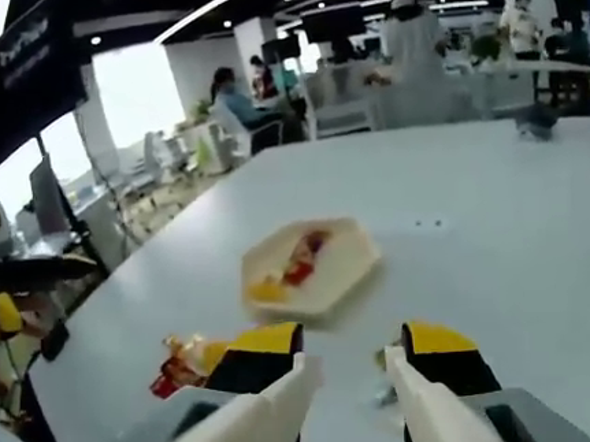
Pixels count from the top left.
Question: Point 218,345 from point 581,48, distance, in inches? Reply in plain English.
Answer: The straight-line distance between point 218,345 and point 581,48 is 164.1 in.

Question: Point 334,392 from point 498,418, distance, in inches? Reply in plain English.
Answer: The straight-line distance between point 334,392 and point 498,418 is 9.6 in.

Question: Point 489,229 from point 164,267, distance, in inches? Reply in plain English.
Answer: The straight-line distance between point 489,229 and point 164,267 is 24.5 in.

